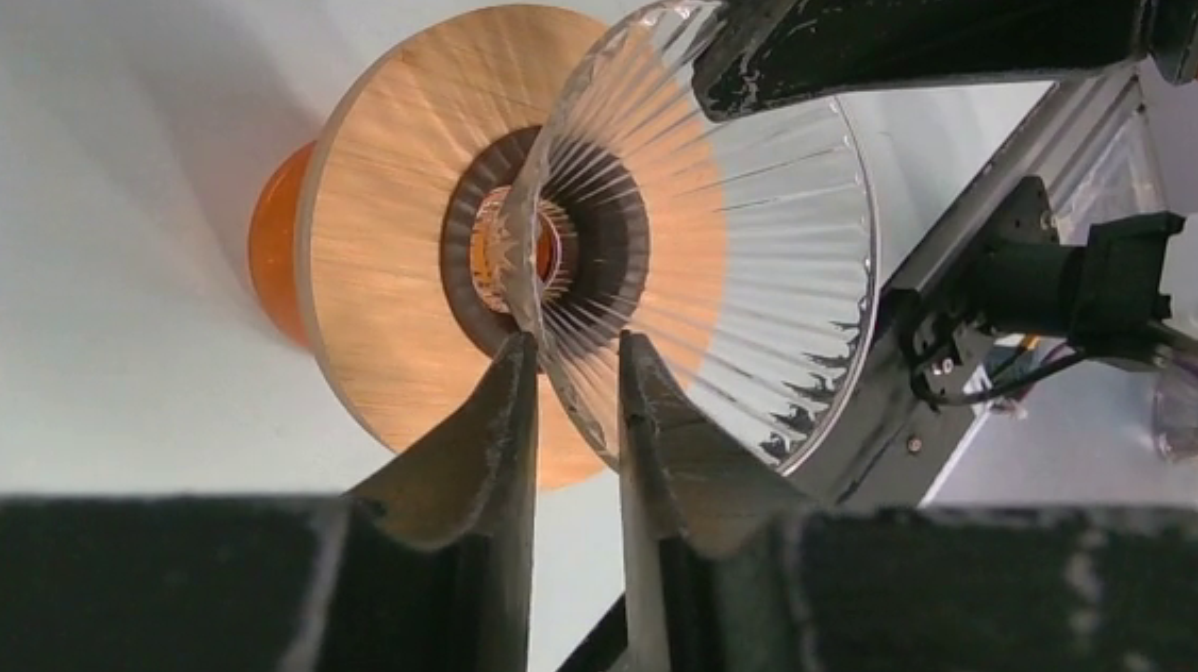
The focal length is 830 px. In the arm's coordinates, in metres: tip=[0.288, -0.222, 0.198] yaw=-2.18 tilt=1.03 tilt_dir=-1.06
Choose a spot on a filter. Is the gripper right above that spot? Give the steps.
Filter: at (735, 234)
Where the gripper would land: (455, 329)
Error right in the picture ≈ 0.073 m
Error up in the picture ≈ 0.021 m
Picture right, in the arm's axes = (cos(yaw), sin(yaw)) = (cos(-2.18), sin(-2.18)) = (-0.572, -0.820)
Picture up, in the arm's axes = (-sin(yaw), cos(yaw)) = (0.820, -0.572)
Move = error right * picture right + error up * picture up = 0.073 * (-0.572, -0.820) + 0.021 * (0.820, -0.572) = (-0.025, -0.072) m
Target = tip + move = (0.288, -0.222) + (-0.025, -0.072) = (0.263, -0.294) m
Length of the move = sqrt((-0.025)^2 + (-0.072)^2) = 0.076 m
Lined up (within 0.02 m)? 0.076 >= 0.02, so no
